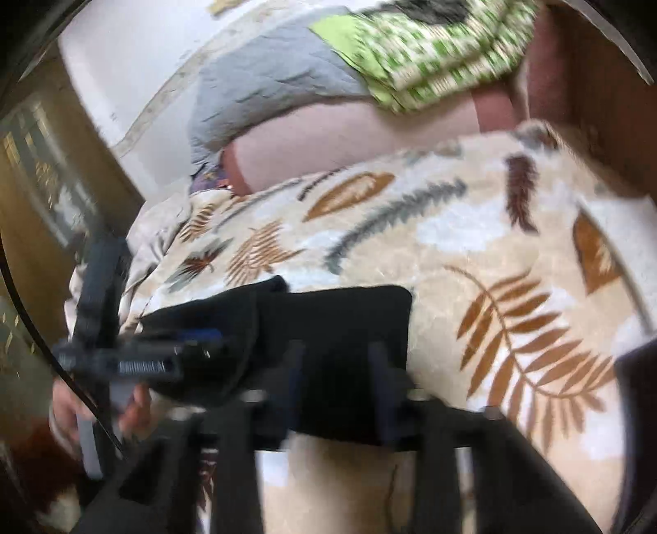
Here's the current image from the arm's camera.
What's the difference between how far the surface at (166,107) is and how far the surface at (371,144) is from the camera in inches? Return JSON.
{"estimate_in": 9.5}
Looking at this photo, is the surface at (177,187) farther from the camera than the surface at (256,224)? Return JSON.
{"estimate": true}
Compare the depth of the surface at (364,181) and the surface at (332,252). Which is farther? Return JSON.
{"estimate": "surface at (364,181)"}
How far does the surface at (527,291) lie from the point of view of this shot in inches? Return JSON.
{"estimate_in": 6.8}
